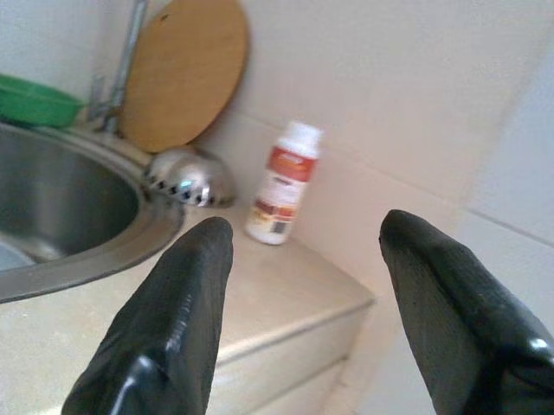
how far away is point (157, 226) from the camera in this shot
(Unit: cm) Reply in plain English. Close to 34.0 cm.
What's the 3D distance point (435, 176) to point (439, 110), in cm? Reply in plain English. approx 6.5 cm
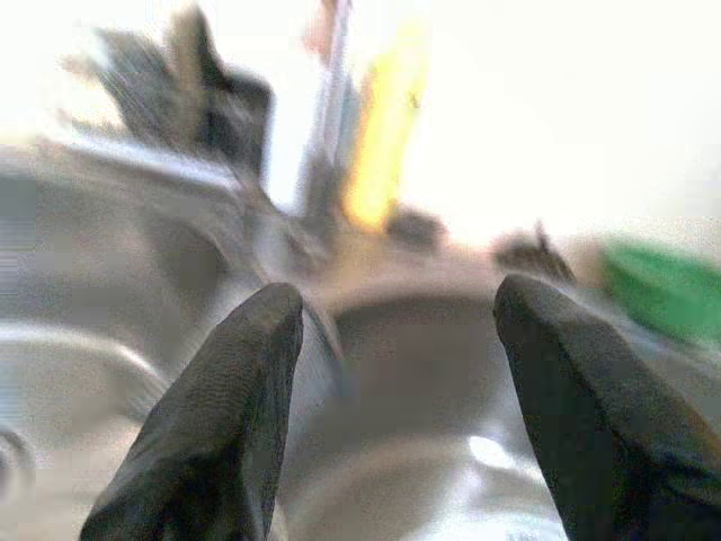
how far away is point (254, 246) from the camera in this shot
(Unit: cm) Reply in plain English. Close to 34.8 cm.
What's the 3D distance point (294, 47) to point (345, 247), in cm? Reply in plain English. approx 19.5 cm
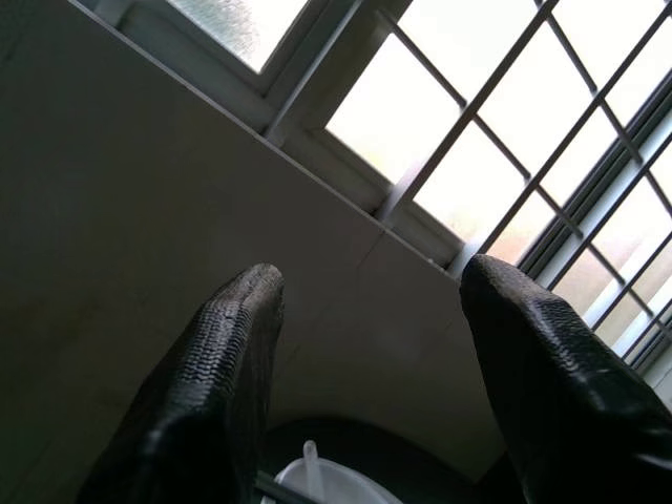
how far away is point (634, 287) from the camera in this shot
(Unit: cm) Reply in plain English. Close to 88.2 cm.
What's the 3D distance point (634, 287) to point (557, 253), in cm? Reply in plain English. approx 27.0 cm
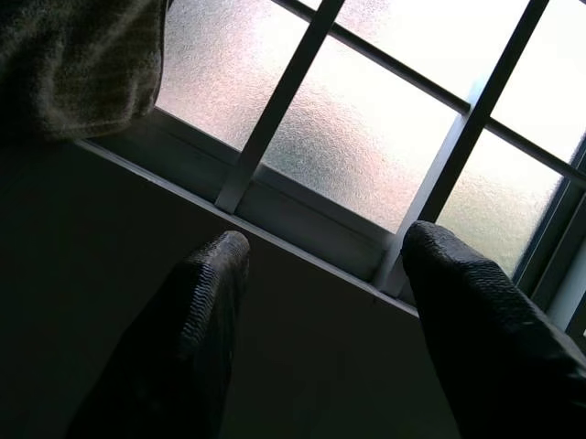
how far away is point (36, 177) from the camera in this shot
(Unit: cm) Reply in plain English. Close to 26.3 cm.
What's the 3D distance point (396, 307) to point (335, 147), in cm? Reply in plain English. approx 17.8 cm
